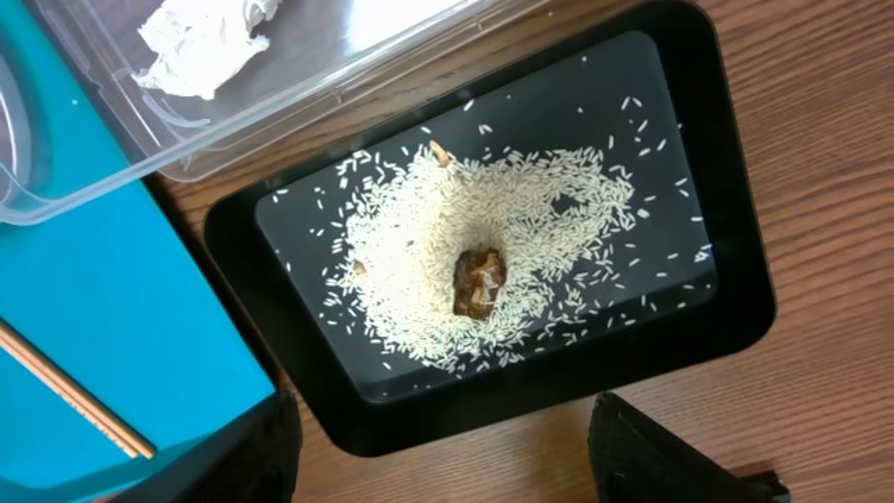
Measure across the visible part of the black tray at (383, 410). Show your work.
Real span: about 27.6 cm
Edge pixels: (283, 362), (741, 154)
Span in the image = sqrt((741 - 283)^2 + (362 - 154)^2) = 503 px
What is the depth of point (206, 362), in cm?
32.6
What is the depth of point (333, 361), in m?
0.31
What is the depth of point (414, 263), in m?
0.28
